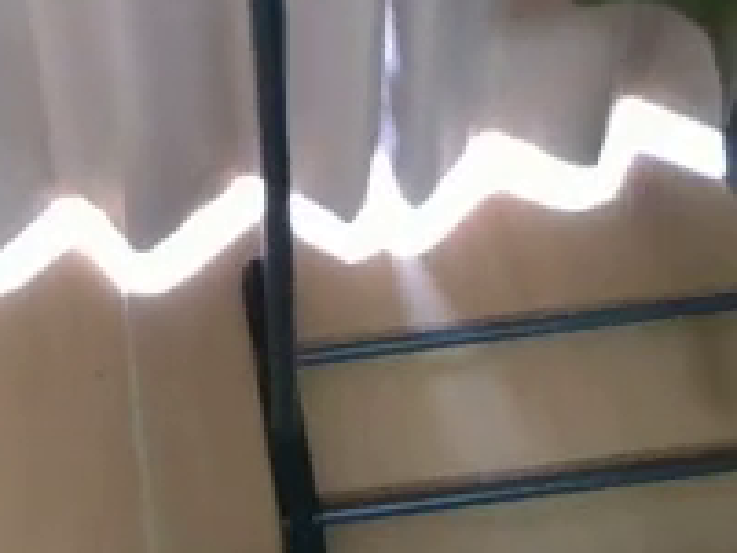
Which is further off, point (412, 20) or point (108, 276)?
point (108, 276)
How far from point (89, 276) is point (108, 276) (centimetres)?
2.0
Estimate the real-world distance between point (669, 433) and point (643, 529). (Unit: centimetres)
9.8
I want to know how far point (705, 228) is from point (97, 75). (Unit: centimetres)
64.1
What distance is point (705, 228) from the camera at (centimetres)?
128.8
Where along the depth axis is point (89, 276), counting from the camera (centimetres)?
124.8
